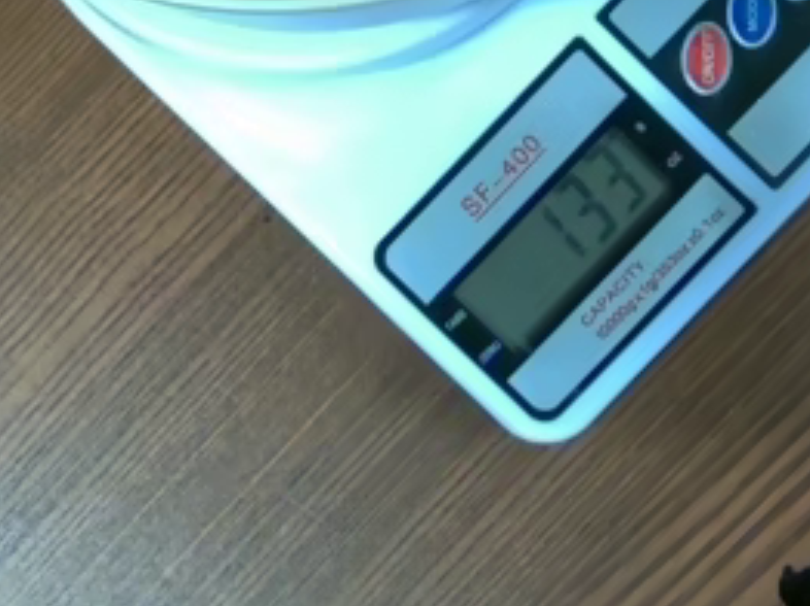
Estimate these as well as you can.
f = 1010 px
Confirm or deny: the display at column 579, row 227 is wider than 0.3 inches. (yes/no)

Yes.

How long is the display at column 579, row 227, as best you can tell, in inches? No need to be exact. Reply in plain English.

The estimate for the length of the display at column 579, row 227 is 2 inches.

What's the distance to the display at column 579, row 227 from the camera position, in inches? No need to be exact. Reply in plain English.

The depth at the display at column 579, row 227 is 9 inches.

